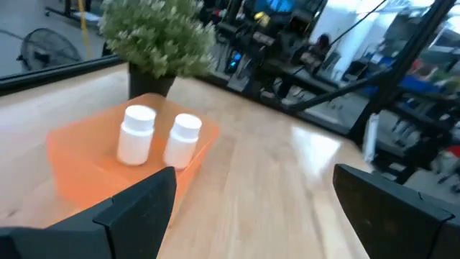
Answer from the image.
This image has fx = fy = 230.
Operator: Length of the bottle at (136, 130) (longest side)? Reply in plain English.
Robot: The real-world length of the bottle at (136, 130) comes to approximately 8.0 cm.
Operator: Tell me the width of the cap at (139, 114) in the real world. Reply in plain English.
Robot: The cap at (139, 114) measures 3.5 cm across.
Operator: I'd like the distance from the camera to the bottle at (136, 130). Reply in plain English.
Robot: From the lens, the bottle at (136, 130) is about 28.9 cm away.
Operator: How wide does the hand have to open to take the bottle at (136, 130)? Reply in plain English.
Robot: The bottle at (136, 130) has a width of 3.8 cm.
